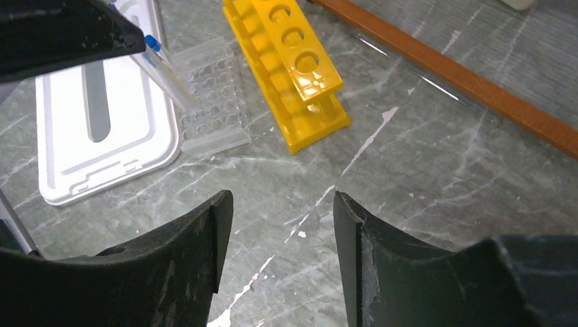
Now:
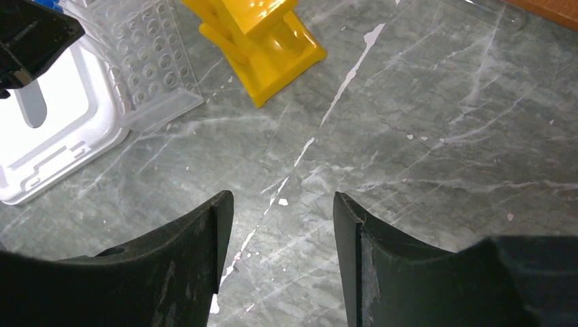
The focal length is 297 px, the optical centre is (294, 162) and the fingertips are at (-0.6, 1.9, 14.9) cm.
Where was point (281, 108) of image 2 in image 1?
[310, 158]
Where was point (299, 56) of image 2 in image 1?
[331, 121]
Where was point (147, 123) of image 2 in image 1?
[195, 152]
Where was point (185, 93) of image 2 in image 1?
[240, 132]
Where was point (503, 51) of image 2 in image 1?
[484, 141]
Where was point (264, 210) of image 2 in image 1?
[285, 239]
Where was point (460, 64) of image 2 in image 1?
[453, 145]
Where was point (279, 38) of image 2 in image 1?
[321, 106]
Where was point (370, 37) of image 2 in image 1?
[387, 115]
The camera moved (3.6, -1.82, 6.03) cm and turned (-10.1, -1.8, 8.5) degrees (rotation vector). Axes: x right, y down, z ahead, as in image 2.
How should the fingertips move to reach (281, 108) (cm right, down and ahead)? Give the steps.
In image 1: (310, 158)
Lens distortion: small
With the camera's turn undone = (310, 158) rotated by (10.1, 1.8, -8.5) degrees = (315, 102)
Shift in x = 315 - 281 = 34 px
Pixels from centre = 315 - 294 = 21 px
Depth = (focal length * move right - pixels from centre * move ahead) / shift = (297 * 3.6 - 21 * 6.03) / 34 = (1069.2 - 126.63) / 34 = 942.57 / 34 = 27.7 cm
Right of the camera = (x - centre x) * depth / focal length = (281 - 294) * 27.7 / 297 = -1.2 cm
Down from the camera = (y - centre y) * depth / focal length = (108 - 162) * 27.7 / 297 = -5.0 cm
Offset = (right, down, depth) - fingertips = (-1.2, -5.0, 27.7) - (-0.6, 1.9, 14.9) = (-0.6, -6.9, 12.8) cm
Between the fingers? no
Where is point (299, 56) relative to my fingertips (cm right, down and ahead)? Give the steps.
In image 1: (331, 121)
Lens distortion: small
With the camera's turn undone = (331, 121) rotated by (10.1, 1.8, -8.5) degrees = (332, 60)
Shift in x = 332 - 299 = 33 px
Pixels from centre = 332 - 294 = 38 px
Depth = (focal length * move right - pixels from centre * move ahead) / shift = (297 * 3.6 - 38 * 6.03) / 33 = (1069.2 - 229.14) / 33 = 840.06 / 33 = 25.5 cm
Right of the camera = (x - centre x) * depth / focal length = (299 - 294) * 25.5 / 297 = 0.4 cm
Down from the camera = (y - centre y) * depth / focal length = (56 - 162) * 25.5 / 297 = -9.1 cm
Offset = (right, down, depth) - fingertips = (0.4, -9.1, 25.5) - (-0.6, 1.9, 14.9) = (1.0, -11.0, 10.6) cm
Between the fingers? no
